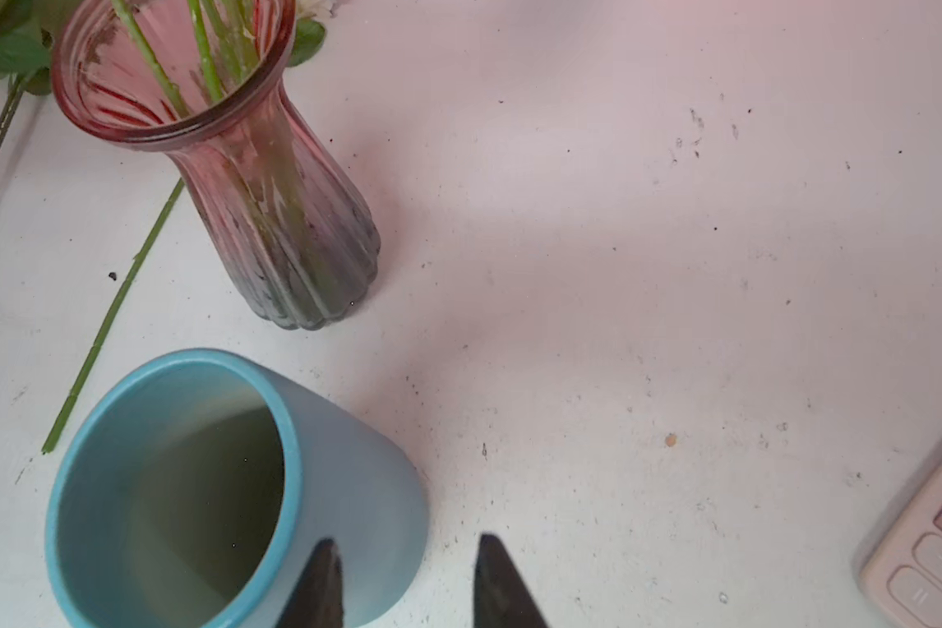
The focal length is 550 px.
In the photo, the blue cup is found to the left of the gripper.
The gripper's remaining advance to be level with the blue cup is 3 inches.
